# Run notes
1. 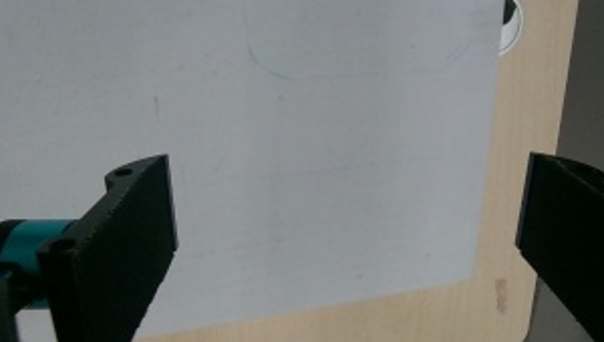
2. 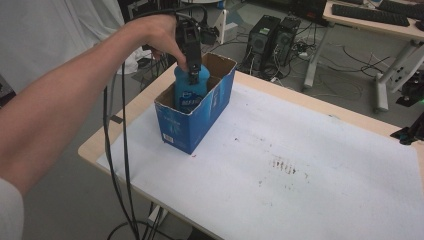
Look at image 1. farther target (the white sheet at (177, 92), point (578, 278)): the white sheet at (177, 92)
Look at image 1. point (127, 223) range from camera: 81 mm
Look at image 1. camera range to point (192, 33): 285 mm
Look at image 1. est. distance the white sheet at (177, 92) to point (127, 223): 228 mm
